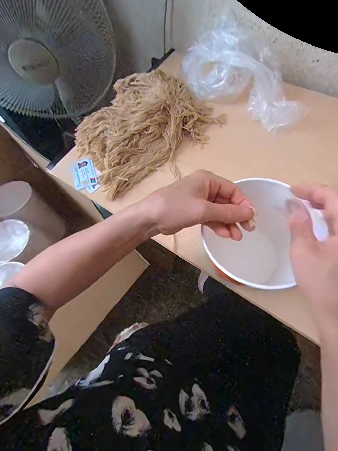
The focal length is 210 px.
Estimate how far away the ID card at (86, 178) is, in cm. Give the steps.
Endpoints: (88, 159), (88, 193)
Actual size ≈ 8.3 cm
Size in the image = 193 − 159 = 34 px
Distance = focal length × actual size ÷ size in the image = 210 × 8.3 ÷ 34 = 51.3 cm
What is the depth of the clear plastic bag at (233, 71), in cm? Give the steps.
Endpoints: (200, 36), (289, 126)
Actual size ≈ 32.4 cm
Size in the image = √((289 − 200)² + (126 − 36)²) = 127 px
Distance = focal length × actual size ÷ size in the image = 210 × 32.4 ÷ 127 = 53.6 cm
